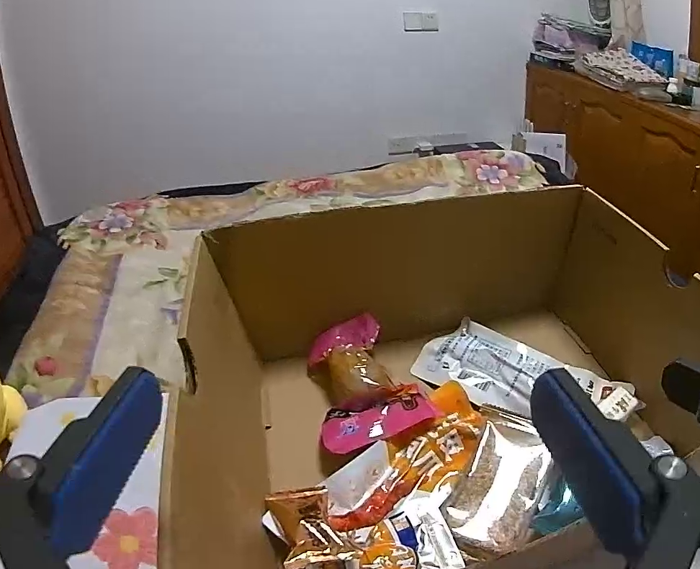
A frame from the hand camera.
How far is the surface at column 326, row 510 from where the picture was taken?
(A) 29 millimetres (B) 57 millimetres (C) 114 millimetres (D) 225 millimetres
D
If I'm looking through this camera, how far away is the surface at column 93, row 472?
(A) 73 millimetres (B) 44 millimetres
A
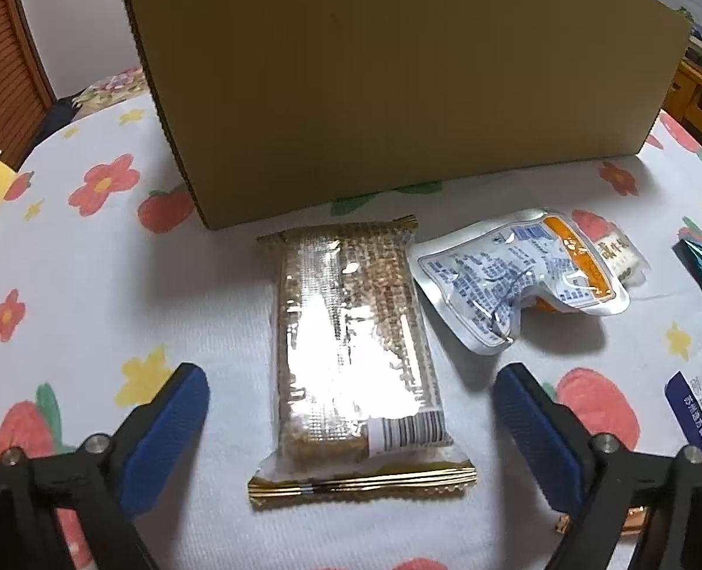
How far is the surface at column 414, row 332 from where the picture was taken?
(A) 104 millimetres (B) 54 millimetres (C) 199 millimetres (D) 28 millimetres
A
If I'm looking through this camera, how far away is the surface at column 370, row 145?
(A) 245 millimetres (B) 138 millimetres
B
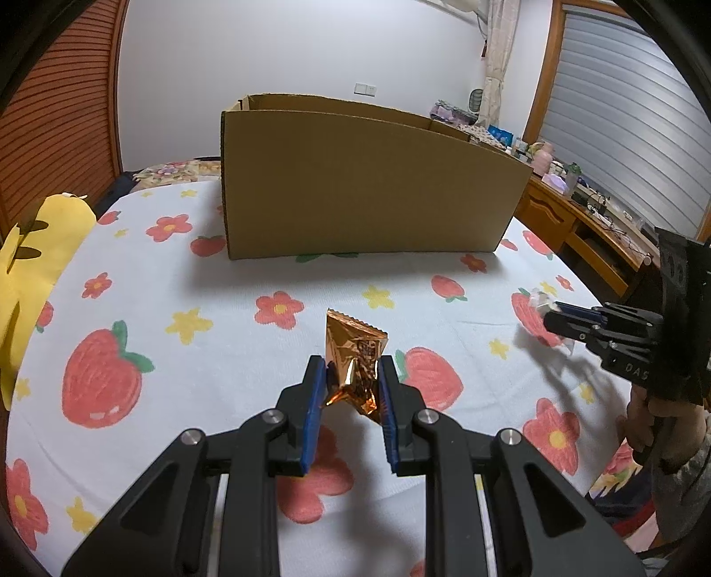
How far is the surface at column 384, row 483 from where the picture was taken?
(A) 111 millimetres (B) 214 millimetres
A
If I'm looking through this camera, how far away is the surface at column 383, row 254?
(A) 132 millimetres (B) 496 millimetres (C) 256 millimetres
C
